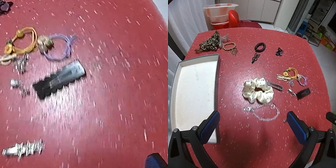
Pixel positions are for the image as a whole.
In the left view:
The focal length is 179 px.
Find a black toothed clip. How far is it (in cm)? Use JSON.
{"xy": [59, 79], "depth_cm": 26.6}
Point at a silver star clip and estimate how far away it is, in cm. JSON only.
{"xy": [23, 148], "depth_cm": 24.7}
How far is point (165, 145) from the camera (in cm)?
23.7
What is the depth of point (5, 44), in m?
0.292
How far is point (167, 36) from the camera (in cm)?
27.4
